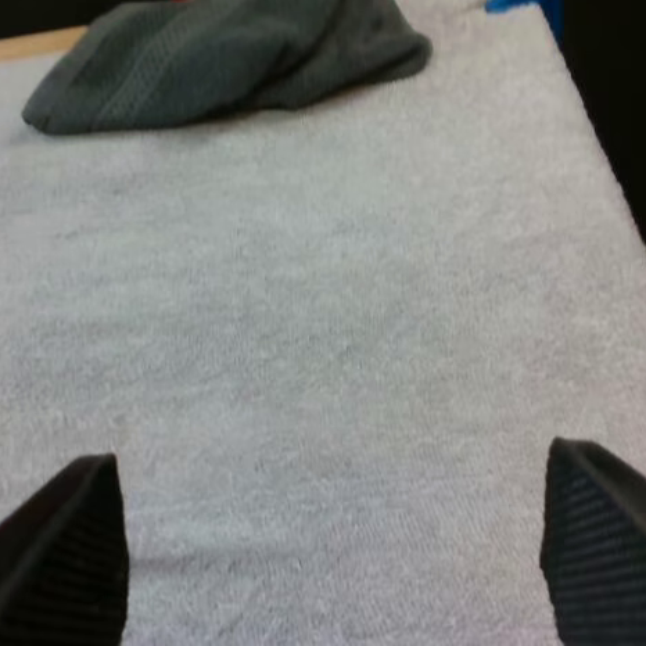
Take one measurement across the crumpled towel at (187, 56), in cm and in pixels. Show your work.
True size ≈ 25.6 cm
Edges: (43, 79), (408, 22)
Size in the image = √((408 - 43)² + (79 - 22)²) = 369 px
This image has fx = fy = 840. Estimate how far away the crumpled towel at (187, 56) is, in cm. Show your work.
Distance = focal length × true size / size in the image = 840 × 25.6 / 369 = 58.3 cm
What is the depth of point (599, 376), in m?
0.39
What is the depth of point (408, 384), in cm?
40.2
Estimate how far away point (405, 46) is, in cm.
57.3
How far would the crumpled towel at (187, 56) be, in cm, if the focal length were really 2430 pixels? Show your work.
Distance = focal length × true size / size in the image = 2430 × 25.6 / 369 = 168.6 cm
